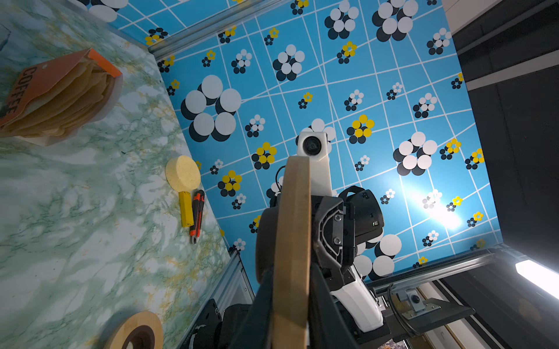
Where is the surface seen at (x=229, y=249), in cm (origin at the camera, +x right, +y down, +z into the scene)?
(-24.1, 32.0, 75.6)

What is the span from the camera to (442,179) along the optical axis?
0.676 meters

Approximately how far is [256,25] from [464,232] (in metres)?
0.993

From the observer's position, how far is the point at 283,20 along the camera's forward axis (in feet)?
2.193

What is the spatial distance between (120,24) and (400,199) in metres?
1.004

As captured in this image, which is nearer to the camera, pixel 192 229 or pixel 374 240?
pixel 192 229

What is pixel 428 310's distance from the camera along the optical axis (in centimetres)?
66.2

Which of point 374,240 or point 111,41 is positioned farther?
point 374,240

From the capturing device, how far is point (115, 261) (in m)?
0.348

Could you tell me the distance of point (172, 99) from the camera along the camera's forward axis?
2.341 ft

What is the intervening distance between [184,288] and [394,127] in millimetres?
757

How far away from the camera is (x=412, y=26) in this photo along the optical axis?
0.643 m

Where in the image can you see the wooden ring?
(292, 256)

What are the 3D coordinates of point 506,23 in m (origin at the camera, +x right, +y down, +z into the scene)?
(1.813, -1.095, 1.640)

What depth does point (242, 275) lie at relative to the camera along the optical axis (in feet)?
2.436

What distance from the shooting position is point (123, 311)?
33.7cm

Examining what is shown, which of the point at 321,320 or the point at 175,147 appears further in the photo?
the point at 175,147

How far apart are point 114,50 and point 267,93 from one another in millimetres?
420
